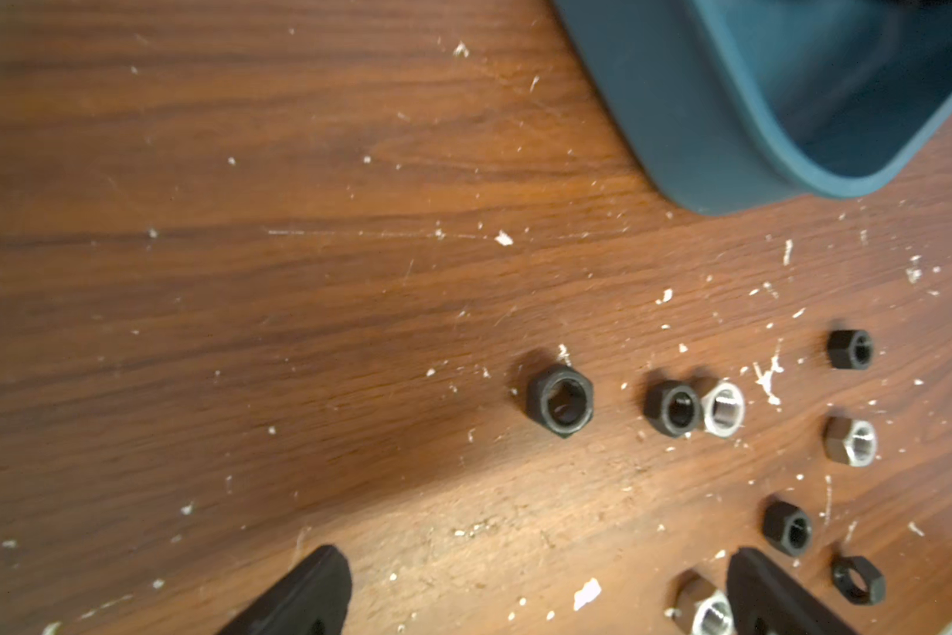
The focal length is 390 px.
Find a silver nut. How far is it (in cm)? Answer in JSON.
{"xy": [850, 436], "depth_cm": 21.0}
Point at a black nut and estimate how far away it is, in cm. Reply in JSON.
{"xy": [866, 595], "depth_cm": 20.6}
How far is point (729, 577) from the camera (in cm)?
9.1
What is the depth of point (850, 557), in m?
0.22
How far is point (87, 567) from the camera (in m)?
0.11
